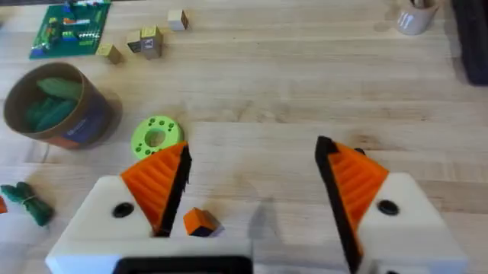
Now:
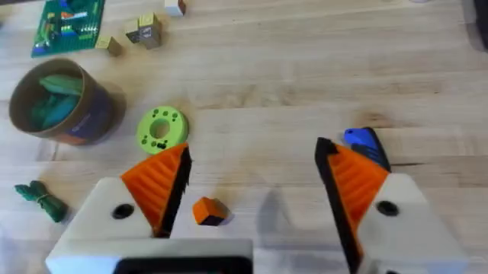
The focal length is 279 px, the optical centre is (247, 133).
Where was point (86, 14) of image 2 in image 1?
[89, 21]
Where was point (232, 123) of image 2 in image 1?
[227, 137]
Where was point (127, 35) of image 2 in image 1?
[129, 44]
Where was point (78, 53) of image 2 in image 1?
[78, 58]
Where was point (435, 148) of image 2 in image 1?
[421, 172]
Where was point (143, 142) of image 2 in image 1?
[137, 150]
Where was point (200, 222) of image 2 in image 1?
[191, 233]
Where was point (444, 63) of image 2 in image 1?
[431, 92]
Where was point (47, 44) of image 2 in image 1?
[47, 47]
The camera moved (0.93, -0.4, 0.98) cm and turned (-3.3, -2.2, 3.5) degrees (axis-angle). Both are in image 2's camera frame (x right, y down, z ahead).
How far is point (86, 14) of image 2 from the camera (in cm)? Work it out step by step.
In image 1: (89, 21)
Lens distortion: small
With the camera's turn undone = (89, 21) rotated by (3.3, 2.2, -3.5) degrees = (92, 14)
Disparity in x = 92 − 86 = 6 px, too small to triangulate
Depth by eye ≈ 65.5 cm
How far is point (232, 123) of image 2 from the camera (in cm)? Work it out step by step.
In image 1: (227, 137)
Lens distortion: small
With the camera's turn undone = (227, 137) rotated by (3.3, 2.2, -3.5) degrees = (238, 122)
Disparity in x = 238 − 232 = 6 px, too small to triangulate
Depth by eye ≈ 49.5 cm
